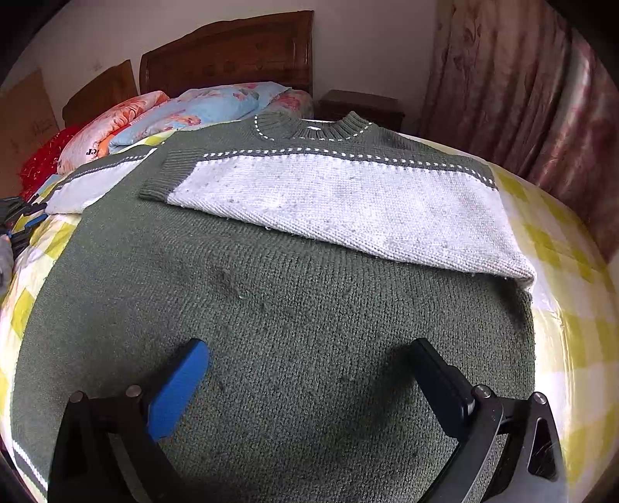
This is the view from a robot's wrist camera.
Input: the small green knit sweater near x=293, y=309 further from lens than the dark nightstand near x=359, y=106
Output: no
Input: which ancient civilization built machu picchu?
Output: the inca
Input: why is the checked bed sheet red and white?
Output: the checked sheet is actually yellow and white, not red and white.
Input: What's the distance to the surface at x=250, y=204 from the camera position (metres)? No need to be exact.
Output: around 0.15 meters
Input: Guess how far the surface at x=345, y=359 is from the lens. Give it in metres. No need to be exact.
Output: around 0.11 meters
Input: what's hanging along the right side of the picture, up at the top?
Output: a curtain
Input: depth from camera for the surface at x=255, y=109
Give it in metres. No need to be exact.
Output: around 0.90 meters
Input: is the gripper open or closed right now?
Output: open
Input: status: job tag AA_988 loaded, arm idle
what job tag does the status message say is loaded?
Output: the loaded job tag is AA_988.
